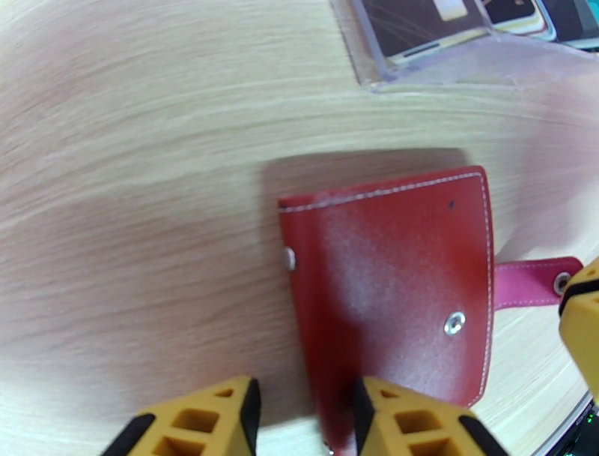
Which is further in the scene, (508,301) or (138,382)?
(508,301)

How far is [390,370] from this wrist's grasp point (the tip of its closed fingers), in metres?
0.03

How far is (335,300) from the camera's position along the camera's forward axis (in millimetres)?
84

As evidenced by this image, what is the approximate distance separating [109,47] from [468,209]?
0.13m

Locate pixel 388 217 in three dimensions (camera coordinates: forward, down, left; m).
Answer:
(0.085, -0.004, -0.024)

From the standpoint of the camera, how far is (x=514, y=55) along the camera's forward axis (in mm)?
74

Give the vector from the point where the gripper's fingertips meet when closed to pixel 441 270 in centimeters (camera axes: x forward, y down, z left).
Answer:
(0.2, -3.7, -4.2)

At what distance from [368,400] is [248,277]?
49 mm

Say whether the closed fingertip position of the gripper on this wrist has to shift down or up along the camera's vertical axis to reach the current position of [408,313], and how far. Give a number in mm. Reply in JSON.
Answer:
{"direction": "up", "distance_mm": 24}

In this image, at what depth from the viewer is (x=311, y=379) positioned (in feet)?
0.29

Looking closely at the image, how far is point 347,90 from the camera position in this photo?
3.65 inches

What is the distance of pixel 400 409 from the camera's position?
68mm

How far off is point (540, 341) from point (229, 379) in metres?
0.17

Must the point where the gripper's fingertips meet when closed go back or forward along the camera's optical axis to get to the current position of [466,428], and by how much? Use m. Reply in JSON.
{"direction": "back", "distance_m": 0.035}

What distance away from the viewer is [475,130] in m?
0.11

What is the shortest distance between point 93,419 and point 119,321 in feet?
0.15

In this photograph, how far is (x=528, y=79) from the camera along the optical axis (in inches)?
4.64

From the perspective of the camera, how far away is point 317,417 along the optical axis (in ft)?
0.30

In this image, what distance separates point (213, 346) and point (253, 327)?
0.01 meters

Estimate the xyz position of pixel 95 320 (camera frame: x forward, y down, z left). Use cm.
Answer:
(7.8, 2.7, 6.4)

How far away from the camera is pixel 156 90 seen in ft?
0.26

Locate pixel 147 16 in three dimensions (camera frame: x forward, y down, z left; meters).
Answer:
(0.073, -0.071, 0.051)

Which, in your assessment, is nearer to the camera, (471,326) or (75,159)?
(75,159)

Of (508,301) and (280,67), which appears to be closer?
(280,67)

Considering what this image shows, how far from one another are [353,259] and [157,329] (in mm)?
61
